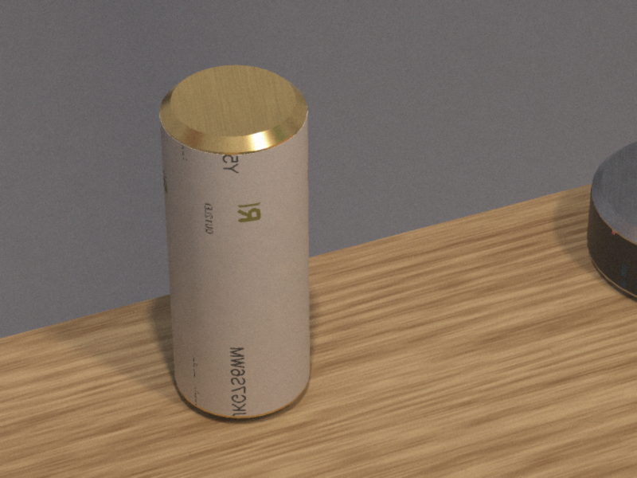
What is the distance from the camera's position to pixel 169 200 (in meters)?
0.810

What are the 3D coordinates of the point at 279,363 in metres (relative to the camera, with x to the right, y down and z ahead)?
(-0.015, 0.047, 0.845)

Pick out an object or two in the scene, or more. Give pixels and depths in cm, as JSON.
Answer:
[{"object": "can", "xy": [237, 239], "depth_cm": 80.2}]

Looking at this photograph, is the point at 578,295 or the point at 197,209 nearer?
the point at 197,209

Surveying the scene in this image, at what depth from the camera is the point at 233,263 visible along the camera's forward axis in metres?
0.809

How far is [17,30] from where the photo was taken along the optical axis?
2.328 metres

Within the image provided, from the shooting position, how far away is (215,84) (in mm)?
804

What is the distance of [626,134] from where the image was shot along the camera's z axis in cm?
217.8

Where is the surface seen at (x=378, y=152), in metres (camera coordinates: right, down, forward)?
(0.058, -0.084, 2.156)

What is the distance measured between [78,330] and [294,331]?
0.352ft

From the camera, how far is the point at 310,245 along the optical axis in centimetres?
204.2

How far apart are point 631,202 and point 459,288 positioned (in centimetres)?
7.9

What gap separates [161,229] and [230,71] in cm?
125.8

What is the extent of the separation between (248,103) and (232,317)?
0.083m

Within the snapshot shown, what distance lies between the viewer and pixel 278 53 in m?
2.292

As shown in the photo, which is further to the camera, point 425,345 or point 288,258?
point 425,345

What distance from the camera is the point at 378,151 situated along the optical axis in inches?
84.92

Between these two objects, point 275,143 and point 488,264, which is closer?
point 275,143
